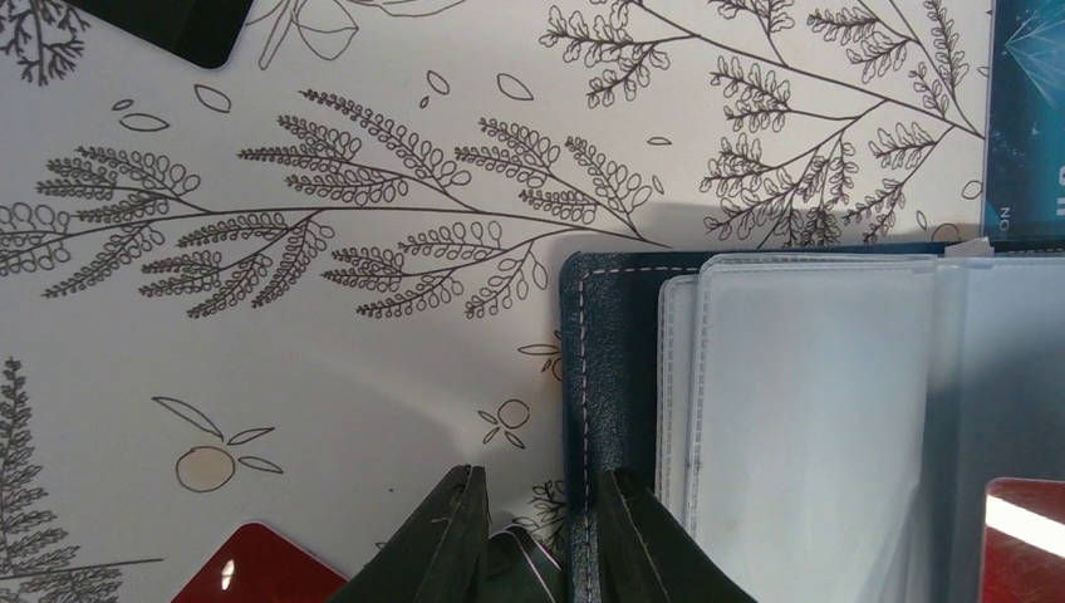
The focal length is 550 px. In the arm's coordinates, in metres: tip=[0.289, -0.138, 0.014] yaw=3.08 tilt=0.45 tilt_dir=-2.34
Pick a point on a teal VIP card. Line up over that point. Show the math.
Teal VIP card: at (1026, 122)
Where the gripper would land: (531, 477)
Offset right in the picture ~ 0.123 m
Offset up in the picture ~ 0.071 m
Picture right, in the arm's axes = (cos(yaw), sin(yaw)) = (cos(3.08), sin(3.08)) = (-0.998, 0.062)
Picture up, in the arm's axes = (-sin(yaw), cos(yaw)) = (-0.062, -0.998)
Move = offset right * picture right + offset up * picture up = 0.123 * (-0.998, 0.062) + 0.071 * (-0.062, -0.998) = (-0.127, -0.063) m
Goal = tip + move = (0.289, -0.138) + (-0.127, -0.063) = (0.162, -0.201) m
Distance to move = sqrt((-0.127)**2 + (-0.063)**2) = 0.142 m
Lined up before moving (within 0.02 m)? 0.142 >= 0.02, so no
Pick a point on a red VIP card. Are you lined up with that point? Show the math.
Red VIP card: at (260, 570)
Where the gripper would land: (531, 477)
Offset right in the picture ~ -0.047 m
Offset up in the picture ~ -0.010 m
Picture right, in the arm's axes = (cos(yaw), sin(yaw)) = (cos(3.08), sin(3.08)) = (-0.998, 0.062)
Picture up, in the arm's axes = (-sin(yaw), cos(yaw)) = (-0.062, -0.998)
Move = offset right * picture right + offset up * picture up = -0.047 * (-0.998, 0.062) + (-0.010) * (-0.062, -0.998) = (0.048, 0.007) m
Goal = tip + move = (0.289, -0.138) + (0.048, 0.007) = (0.337, -0.131) m
Distance to move = sqrt(0.048**2 + 0.007**2) = 0.049 m
Lined up (within 0.02 m)? 0.049 >= 0.02, so no
